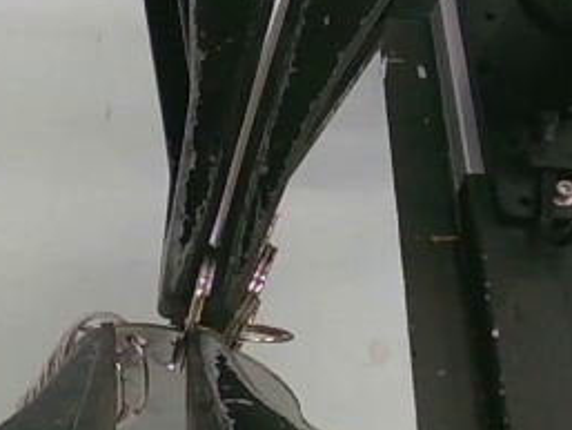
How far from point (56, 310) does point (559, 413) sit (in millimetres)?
248

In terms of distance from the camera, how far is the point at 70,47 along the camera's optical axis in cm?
52.9

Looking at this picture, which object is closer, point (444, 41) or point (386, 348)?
point (386, 348)

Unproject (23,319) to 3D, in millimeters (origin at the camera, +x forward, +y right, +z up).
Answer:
(423, -132, -53)

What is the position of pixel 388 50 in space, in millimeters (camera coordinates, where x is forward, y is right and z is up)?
(576, 63, 105)

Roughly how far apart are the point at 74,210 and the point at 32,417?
374 mm

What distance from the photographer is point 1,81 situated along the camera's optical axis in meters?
0.507

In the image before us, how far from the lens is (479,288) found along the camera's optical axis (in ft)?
1.544

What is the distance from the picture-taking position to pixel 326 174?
498 millimetres

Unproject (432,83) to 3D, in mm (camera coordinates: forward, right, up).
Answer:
(565, 89, 82)

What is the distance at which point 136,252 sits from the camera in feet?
1.486

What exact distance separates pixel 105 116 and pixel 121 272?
0.349 ft

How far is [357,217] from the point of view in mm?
485

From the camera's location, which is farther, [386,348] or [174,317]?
[386,348]

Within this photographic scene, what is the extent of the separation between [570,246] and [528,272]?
3.0 centimetres

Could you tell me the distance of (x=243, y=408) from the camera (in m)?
0.106

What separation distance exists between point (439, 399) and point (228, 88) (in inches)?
13.04

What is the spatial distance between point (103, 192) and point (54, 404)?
1.233ft

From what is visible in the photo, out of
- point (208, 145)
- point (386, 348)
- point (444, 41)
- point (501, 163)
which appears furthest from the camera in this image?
point (444, 41)

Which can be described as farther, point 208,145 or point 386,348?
point 386,348

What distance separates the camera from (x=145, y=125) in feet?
1.647

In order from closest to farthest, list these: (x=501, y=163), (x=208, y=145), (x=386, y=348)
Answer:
(x=208, y=145) < (x=386, y=348) < (x=501, y=163)

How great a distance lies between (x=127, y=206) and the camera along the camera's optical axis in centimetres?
46.9
